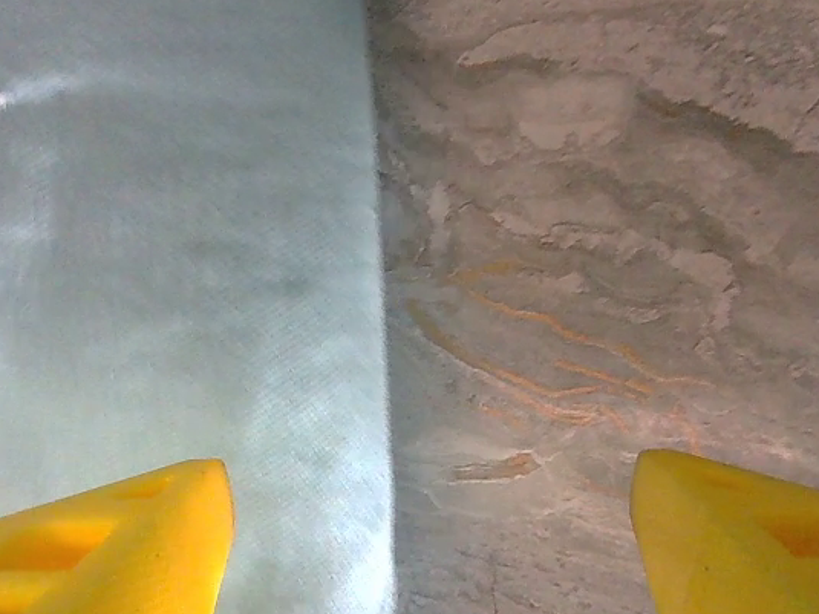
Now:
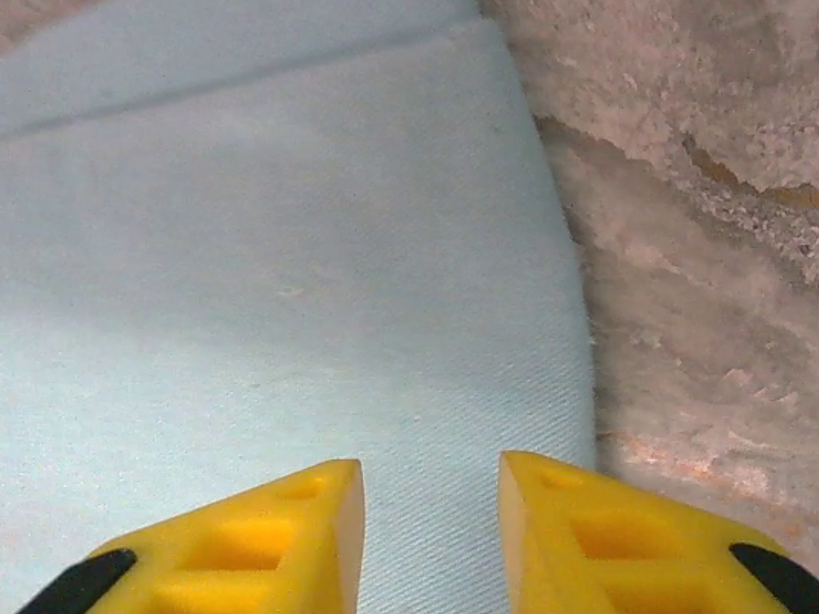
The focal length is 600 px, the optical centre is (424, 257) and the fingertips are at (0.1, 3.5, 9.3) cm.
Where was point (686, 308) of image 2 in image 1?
out of view
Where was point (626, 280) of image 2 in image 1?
[787, 300]
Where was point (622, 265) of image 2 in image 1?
[783, 282]
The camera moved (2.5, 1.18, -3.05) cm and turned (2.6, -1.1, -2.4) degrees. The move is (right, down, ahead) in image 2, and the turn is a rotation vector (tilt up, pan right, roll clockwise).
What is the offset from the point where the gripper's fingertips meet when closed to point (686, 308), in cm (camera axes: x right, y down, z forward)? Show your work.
Same point in image 1: out of view, so can't triangulate
Depth by eye ~ 14.4 cm
Right of the camera = (x - centre x) * depth / focal length = (686 - 424) * 14.4 / 600 = 6.3 cm
Down from the camera = (y - centre y) * depth / focal length = (308 - 257) * 14.4 / 600 = 1.2 cm
From the fingertips = (right, down, depth) - fingertips = (6.3, 1.2, 14.4) - (0.1, 3.5, 9.3) = (6.2, -2.3, 5.1) cm
Between the fingers? no
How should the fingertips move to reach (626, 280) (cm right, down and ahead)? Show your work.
Same point in image 1: (787, 300)
Lens distortion: small
Corrected for the turn = (787, 300) rotated by (-2.6, 1.1, 2.4) degrees = (802, 344)
Shift in x = 802 - 626 = 176 px
Pixels from centre = 802 - 424 = 378 px
Depth = (focal length * move right - pixels from centre * move ahead) / shift = (600 * 2.5 - 378 * (-3.05)) / 176 = (1500 - (-1152.9)) / 176 = 2652.9 / 176 = 15.1 cm
Right of the camera = (x - centre x) * depth / focal length = (626 - 424) * 15.1 / 600 = 5.1 cm
Down from the camera = (y - centre y) * depth / focal length = (280 - 257) * 15.1 / 600 = 0.6 cm
From the fingertips = (right, down, depth) - fingertips = (5.1, 0.6, 15.1) - (0.1, 3.5, 9.3) = (5.0, -2.9, 5.8) cm
Between the fingers? no
